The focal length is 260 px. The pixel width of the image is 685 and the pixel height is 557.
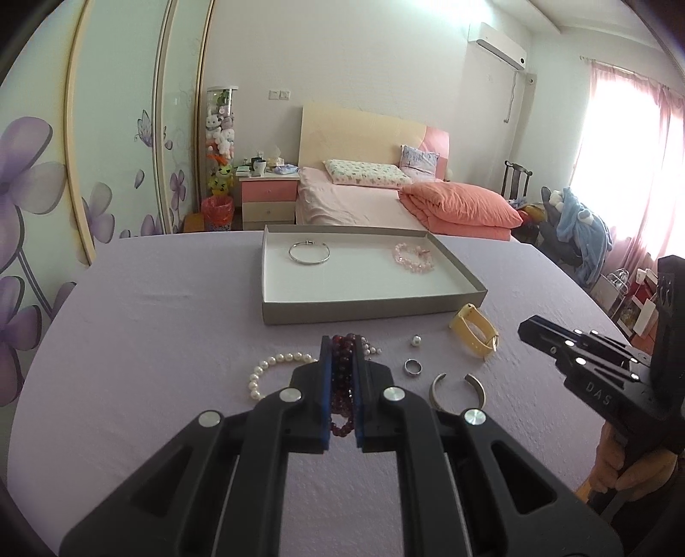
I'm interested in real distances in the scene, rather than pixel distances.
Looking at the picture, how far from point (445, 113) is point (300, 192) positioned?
175.7 cm

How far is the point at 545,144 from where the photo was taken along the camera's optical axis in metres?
2.058

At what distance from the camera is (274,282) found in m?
0.368

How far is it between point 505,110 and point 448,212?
239.5 centimetres

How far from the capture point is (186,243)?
1.400 feet

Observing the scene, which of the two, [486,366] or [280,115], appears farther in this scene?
[280,115]

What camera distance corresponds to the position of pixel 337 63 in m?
1.695

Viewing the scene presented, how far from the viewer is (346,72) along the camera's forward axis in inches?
69.37

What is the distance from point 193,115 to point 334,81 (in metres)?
1.212

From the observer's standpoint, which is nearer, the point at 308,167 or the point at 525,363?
the point at 525,363

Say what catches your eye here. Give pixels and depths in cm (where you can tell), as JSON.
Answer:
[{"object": "pink bead bracelet", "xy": [413, 257]}, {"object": "silver ring", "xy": [413, 366]}, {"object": "nightstand", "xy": [268, 202], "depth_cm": 195.5}, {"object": "single pearl", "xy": [415, 341], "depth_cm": 30.6}, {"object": "silver bangle", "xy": [309, 253]}, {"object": "grey tray", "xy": [364, 306], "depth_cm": 31.5}]

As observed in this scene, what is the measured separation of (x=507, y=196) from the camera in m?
2.494

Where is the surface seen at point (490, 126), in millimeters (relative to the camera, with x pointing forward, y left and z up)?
(2341, -1762, 1803)

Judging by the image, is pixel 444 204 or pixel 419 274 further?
pixel 444 204

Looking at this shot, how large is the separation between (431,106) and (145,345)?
2824mm

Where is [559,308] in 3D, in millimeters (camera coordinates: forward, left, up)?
(423, -475, -62)

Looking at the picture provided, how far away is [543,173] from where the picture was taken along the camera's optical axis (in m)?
2.178

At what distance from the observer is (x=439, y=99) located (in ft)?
6.780
